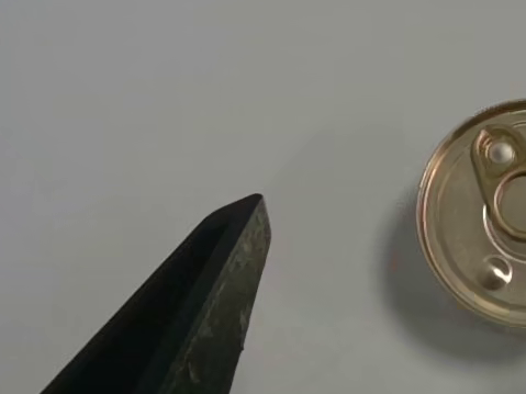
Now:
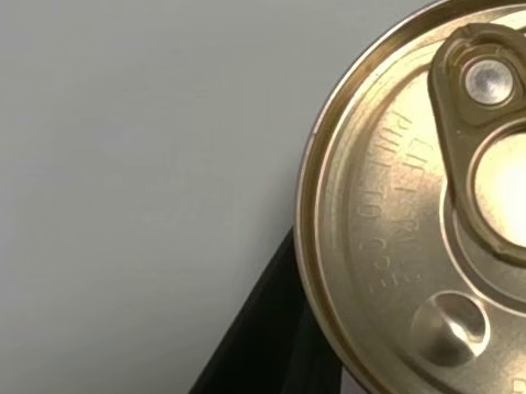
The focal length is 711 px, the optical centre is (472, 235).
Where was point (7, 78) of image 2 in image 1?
[193, 132]
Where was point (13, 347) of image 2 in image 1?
hidden
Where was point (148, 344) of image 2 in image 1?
[276, 282]
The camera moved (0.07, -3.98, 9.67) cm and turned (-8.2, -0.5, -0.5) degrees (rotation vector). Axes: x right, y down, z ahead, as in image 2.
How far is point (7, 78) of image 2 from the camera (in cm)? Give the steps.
Same point in image 1: (193, 132)
Lens distortion: too large to triangulate
Depth by eye ≈ 14.5 cm
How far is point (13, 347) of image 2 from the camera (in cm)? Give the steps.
Same point in image 1: hidden, so can't triangulate
Depth by eye ≈ 14.0 cm
